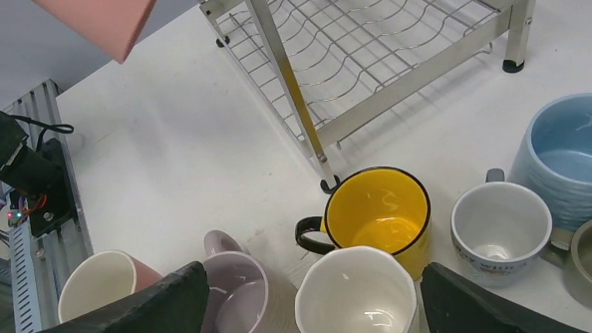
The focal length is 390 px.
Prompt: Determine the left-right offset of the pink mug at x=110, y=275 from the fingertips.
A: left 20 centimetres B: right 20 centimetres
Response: A

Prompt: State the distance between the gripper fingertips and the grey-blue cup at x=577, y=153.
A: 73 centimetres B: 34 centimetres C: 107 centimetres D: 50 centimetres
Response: B

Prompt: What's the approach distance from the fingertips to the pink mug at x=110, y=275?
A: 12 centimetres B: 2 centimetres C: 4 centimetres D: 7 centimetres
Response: A

